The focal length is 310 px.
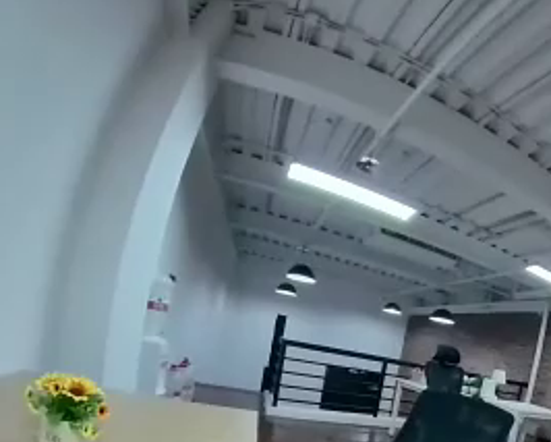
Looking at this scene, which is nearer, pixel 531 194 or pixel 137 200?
pixel 137 200

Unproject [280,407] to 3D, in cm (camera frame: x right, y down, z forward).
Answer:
(-5.1, 213.3, 329.3)

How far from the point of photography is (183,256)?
3.541 metres

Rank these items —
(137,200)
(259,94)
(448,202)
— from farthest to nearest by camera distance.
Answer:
(448,202) > (259,94) > (137,200)

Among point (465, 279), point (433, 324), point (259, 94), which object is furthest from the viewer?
point (433, 324)

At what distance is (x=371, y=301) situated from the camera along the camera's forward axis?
480.9cm

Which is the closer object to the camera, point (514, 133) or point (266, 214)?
point (514, 133)

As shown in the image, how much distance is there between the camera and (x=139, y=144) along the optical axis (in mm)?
1742

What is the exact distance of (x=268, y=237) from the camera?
18.016ft

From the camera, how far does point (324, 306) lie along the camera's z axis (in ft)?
16.147

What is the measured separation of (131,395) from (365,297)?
4.312m

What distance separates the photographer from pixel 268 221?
17.401 feet

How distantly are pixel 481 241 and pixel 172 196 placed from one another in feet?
12.462

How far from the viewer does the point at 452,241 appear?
12.528ft

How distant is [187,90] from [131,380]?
1.662 meters

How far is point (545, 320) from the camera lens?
343.8cm

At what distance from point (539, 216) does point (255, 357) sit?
4.498 m

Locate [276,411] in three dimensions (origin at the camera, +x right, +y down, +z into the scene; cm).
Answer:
(-10.5, 215.4, 324.4)

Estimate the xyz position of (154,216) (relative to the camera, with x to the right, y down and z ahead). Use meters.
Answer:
(-0.687, -0.046, 1.917)

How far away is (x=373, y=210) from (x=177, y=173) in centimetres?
256.9

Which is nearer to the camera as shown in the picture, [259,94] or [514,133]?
[514,133]

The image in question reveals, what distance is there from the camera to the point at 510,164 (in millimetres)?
2081

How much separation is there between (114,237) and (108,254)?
0.083 metres
